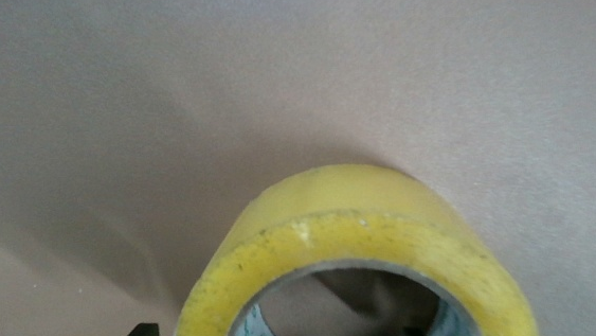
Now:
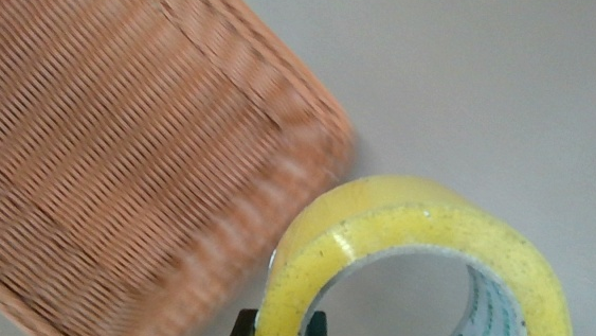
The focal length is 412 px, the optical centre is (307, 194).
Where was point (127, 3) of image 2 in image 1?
out of view
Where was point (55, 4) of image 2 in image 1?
out of view
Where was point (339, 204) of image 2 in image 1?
moved
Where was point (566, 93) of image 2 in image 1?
out of view
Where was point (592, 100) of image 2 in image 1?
out of view
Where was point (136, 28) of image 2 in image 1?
out of view
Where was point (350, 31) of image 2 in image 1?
out of view
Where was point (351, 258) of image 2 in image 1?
moved
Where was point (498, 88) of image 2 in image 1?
out of view
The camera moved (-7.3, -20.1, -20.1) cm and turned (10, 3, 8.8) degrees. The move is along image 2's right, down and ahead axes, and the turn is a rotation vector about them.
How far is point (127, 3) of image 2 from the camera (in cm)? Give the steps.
Same point in image 1: out of view, so can't triangulate
Depth ≈ 29.3 cm
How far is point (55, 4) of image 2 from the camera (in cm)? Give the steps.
Same point in image 1: out of view, so can't triangulate
Depth ≈ 29.2 cm
